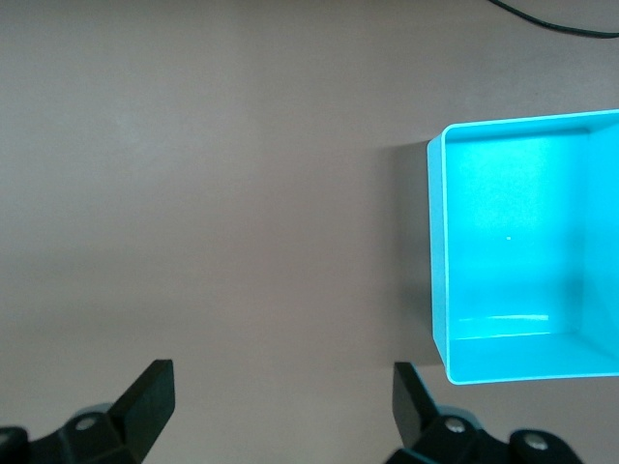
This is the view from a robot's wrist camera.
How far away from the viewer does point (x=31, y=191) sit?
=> 534 millimeters, roughly.
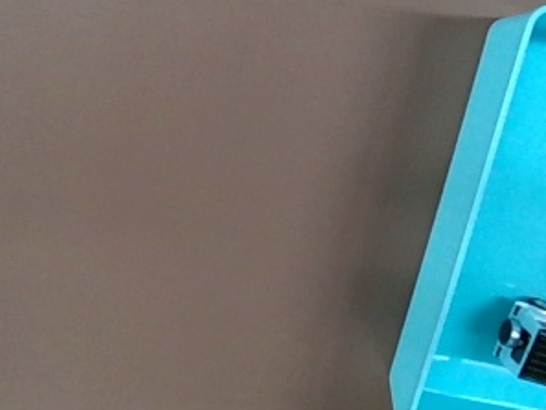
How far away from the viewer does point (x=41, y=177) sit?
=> 517 millimeters, roughly.
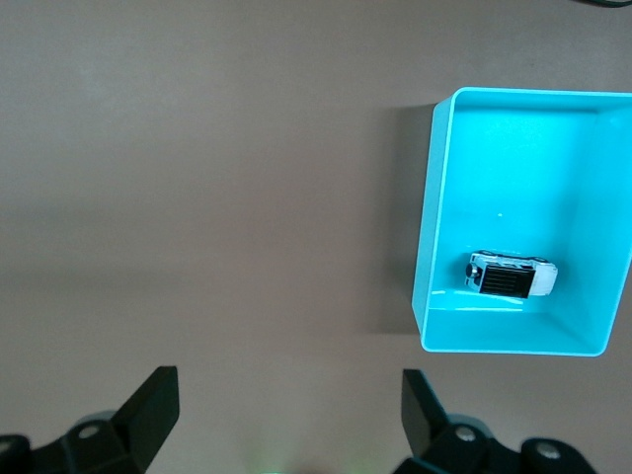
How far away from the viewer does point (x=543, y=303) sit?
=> 553 millimeters, roughly.
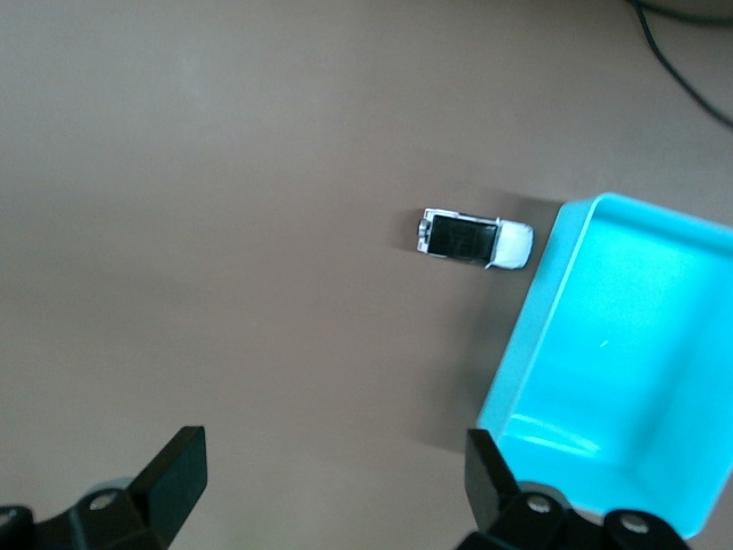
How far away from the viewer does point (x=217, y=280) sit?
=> 549 millimeters, roughly.
